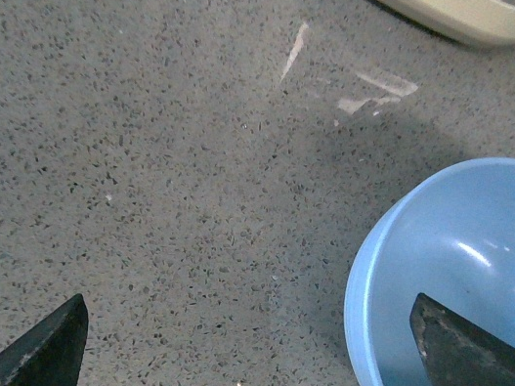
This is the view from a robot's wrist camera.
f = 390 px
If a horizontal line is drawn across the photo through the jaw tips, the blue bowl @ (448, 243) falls above it.
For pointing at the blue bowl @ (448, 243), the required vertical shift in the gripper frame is down.
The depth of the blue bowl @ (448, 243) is 199 millimeters.
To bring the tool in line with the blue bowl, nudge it right.
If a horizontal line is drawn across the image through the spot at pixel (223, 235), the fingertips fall below it.
